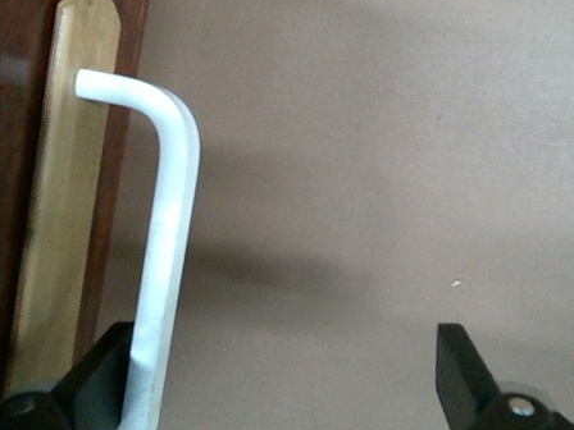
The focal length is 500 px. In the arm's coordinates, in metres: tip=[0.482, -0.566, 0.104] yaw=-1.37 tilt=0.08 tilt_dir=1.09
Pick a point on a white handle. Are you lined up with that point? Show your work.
White handle: pixel (164, 233)
Spot straight below the gripper: (316, 265)
Offset right in the picture ≈ -0.027 m
Offset up in the picture ≈ 0.045 m
Picture right, in the arm's axes = (cos(yaw), sin(yaw)) = (cos(-1.37), sin(-1.37)) = (0.199, -0.980)
Picture up, in the arm's axes = (-sin(yaw), cos(yaw)) = (0.980, 0.199)
Move = offset right * picture right + offset up * picture up = -0.027 * (0.199, -0.980) + 0.045 * (0.980, 0.199) = (0.039, 0.035) m
New position = tip + move = (0.482, -0.566) + (0.039, 0.035) = (0.521, -0.531) m
Length of the move = sqrt(0.039^2 + 0.035^2) = 0.052 m
Lined up (within 0.02 m)? 0.052 >= 0.02, so no
